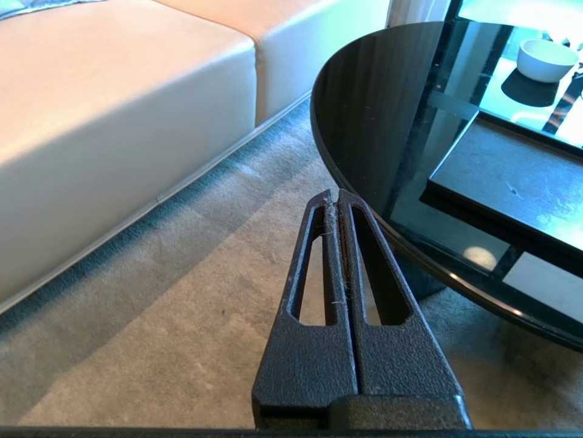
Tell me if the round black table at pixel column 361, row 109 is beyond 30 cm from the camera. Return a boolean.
True
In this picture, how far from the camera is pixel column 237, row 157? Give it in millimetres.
I'd say 1315 mm.
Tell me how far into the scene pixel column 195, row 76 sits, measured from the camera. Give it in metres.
Around 0.849 m.
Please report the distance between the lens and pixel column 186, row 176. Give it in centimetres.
It's about 100.6 cm away.
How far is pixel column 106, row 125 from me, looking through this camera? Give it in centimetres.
About 72.3 cm.
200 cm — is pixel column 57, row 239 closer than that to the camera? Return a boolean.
True
